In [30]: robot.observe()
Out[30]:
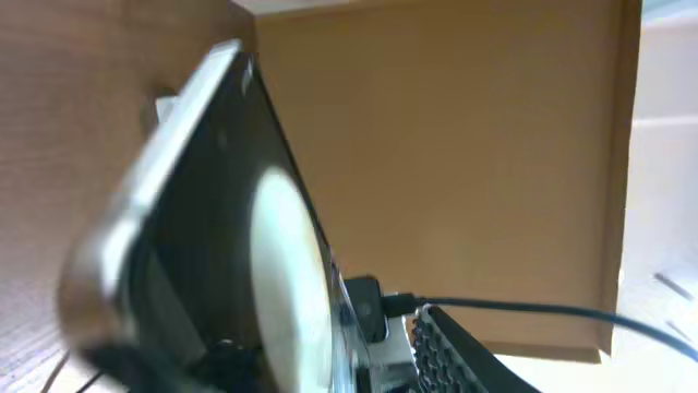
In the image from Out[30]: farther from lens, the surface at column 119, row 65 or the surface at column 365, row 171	The surface at column 365, row 171
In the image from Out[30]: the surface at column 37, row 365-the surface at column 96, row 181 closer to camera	The surface at column 37, row 365
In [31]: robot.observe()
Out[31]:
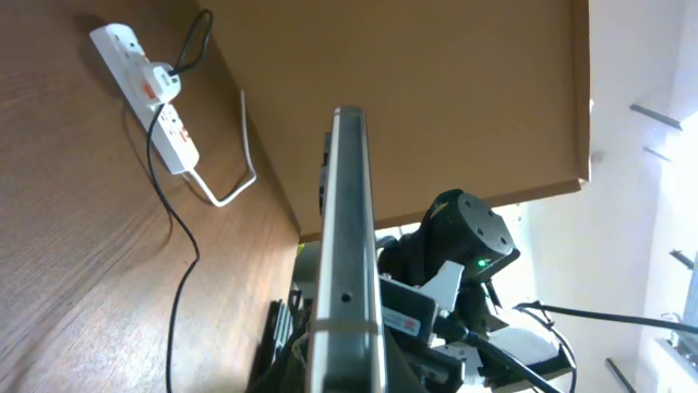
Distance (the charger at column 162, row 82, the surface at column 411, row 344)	17.5 in
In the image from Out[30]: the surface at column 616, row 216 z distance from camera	29.7 in
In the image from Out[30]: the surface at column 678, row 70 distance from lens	77.5 in
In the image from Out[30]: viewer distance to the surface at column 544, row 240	31.9 in
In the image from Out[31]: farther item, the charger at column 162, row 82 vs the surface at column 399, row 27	The surface at column 399, row 27
